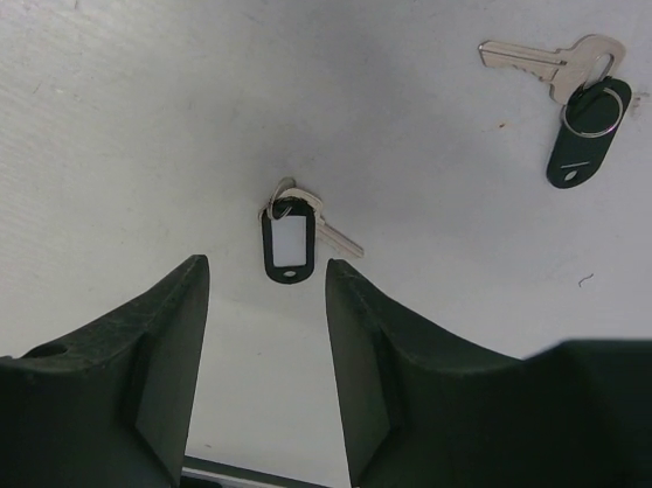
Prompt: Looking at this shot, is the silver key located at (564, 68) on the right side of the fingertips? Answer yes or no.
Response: Yes.

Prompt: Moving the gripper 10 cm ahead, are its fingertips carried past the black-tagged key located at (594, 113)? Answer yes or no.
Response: Yes.

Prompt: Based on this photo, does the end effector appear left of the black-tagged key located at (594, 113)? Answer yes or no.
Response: Yes.

